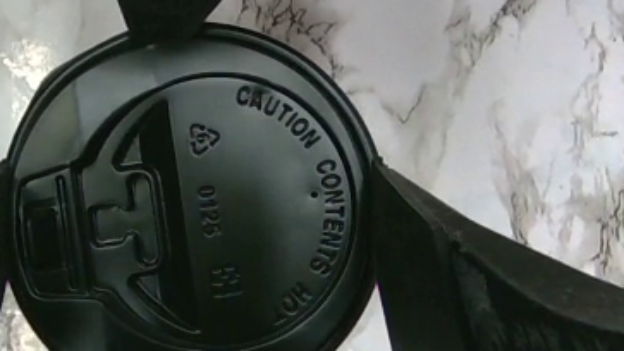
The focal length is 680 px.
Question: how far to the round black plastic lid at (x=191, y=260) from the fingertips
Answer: approx 16 mm

